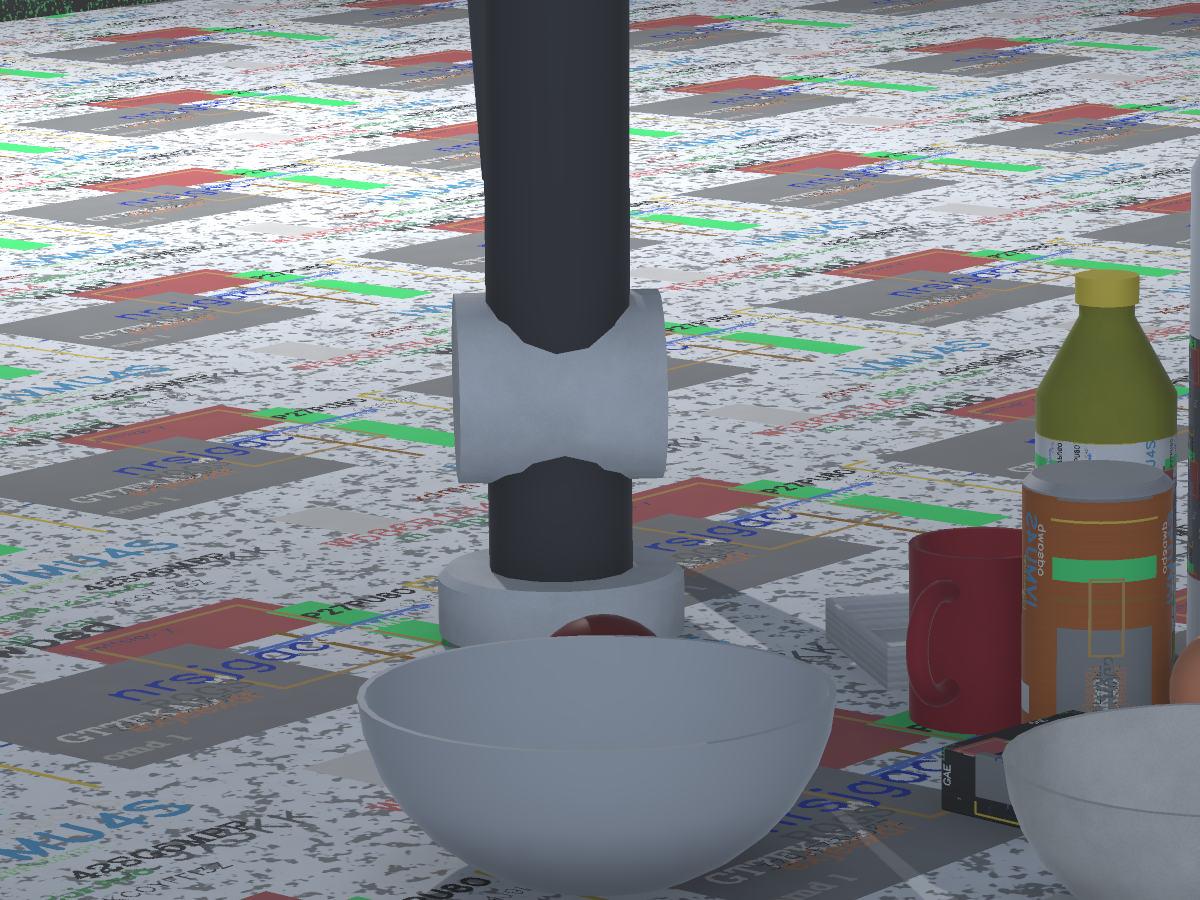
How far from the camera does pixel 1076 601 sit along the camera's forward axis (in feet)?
7.013

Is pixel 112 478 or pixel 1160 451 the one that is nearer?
pixel 1160 451

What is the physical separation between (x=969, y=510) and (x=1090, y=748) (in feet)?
2.320

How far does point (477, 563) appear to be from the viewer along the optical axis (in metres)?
2.395

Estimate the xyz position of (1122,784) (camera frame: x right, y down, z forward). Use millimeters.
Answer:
(210, 134, 1970)

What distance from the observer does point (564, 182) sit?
2298mm

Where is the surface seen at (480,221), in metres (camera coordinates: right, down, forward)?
(-0.091, -0.173, 3.720)

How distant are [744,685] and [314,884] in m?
0.205

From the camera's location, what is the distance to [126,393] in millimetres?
3042

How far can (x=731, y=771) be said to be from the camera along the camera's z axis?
1908mm

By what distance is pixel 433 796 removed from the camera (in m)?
1.926

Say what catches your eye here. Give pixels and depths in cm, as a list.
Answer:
- mug (965, 629): 218.9 cm

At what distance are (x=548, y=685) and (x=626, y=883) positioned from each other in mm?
156

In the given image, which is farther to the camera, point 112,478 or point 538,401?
point 112,478

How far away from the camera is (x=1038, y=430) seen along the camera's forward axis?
230.9cm

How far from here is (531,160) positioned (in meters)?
2.296

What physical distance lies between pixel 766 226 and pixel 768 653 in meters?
1.653

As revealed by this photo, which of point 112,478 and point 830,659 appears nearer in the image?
point 830,659
